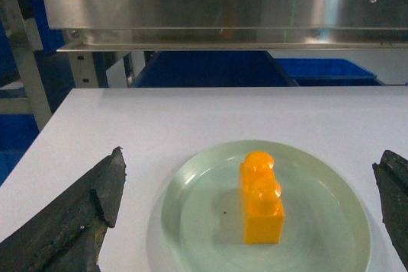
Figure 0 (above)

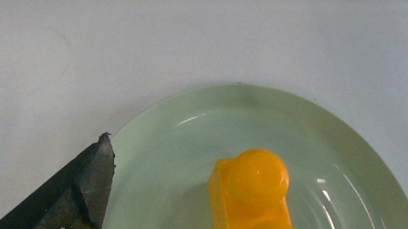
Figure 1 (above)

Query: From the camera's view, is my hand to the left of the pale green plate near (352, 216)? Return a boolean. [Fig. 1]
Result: True
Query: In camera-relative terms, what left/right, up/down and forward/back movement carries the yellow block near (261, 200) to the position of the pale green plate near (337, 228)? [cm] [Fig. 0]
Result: Right: 7.2 centimeters, then down: 3.6 centimeters, then forward: 3.0 centimeters
